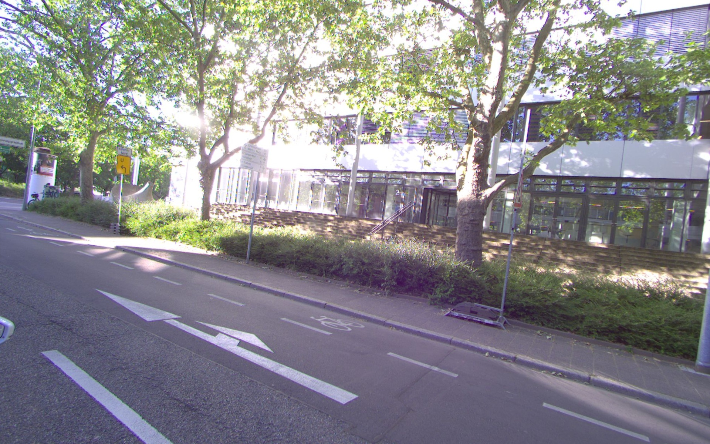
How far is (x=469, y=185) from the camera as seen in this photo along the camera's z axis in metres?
8.68

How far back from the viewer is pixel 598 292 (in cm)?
749

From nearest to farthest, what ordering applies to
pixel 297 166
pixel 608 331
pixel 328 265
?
1. pixel 608 331
2. pixel 328 265
3. pixel 297 166

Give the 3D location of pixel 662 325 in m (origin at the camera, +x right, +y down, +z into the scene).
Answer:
(5.36, 1.57, 6.39)

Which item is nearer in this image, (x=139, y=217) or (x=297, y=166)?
(x=139, y=217)

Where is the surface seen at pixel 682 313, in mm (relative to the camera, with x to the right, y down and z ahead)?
(5993, 1449, 6711)

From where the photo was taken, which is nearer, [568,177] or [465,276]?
[465,276]

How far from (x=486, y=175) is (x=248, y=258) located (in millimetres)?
7249

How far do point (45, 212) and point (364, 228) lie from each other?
17.8 meters

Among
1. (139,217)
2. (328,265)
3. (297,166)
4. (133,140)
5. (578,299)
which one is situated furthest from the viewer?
(297,166)

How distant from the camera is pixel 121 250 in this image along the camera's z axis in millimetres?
11778

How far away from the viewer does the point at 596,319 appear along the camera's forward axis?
679cm

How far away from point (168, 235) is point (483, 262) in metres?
11.5

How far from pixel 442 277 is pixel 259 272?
16.7 ft

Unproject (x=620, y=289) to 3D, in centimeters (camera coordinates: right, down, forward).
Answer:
(565, 118, 780)

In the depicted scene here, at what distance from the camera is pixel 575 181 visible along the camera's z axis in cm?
2201

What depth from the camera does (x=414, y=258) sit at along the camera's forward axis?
8727 mm

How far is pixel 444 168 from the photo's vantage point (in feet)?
71.3

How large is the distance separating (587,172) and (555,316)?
13798 millimetres

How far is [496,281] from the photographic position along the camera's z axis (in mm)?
8494

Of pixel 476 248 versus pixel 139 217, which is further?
pixel 139 217

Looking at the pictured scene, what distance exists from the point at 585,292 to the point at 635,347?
55.9 inches

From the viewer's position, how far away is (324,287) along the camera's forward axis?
30.2 feet
